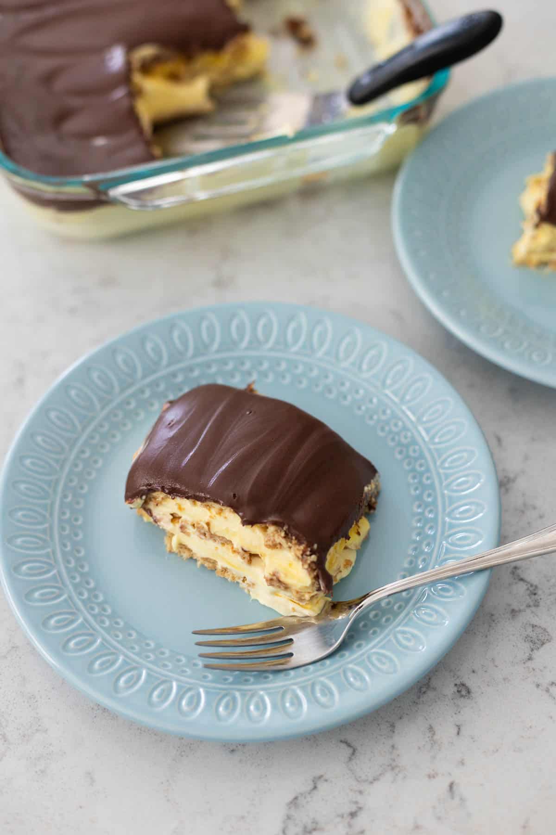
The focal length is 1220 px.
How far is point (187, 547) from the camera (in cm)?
52.6
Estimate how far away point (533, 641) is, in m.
0.509
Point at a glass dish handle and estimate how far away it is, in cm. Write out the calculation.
Pixel: (253, 170)
Endpoints: (111, 202), (396, 129)
Size in pixels = √((396 - 111)² + (202 - 129)²) = 294 px
Real size ≈ 15.0 cm
Distance = focal length · real size / size in pixels = 1220 · 15.0 / 294 = 62.2 cm
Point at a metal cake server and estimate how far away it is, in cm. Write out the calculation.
Pixel: (336, 104)
Endpoints: (173, 149), (501, 26)
Size in pixels = √((501 - 173)² + (149 - 26)²) = 350 px
Real size ≈ 19.7 cm
Distance = focal length · real size / size in pixels = 1220 · 19.7 / 350 = 68.7 cm
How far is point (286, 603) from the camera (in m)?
0.501
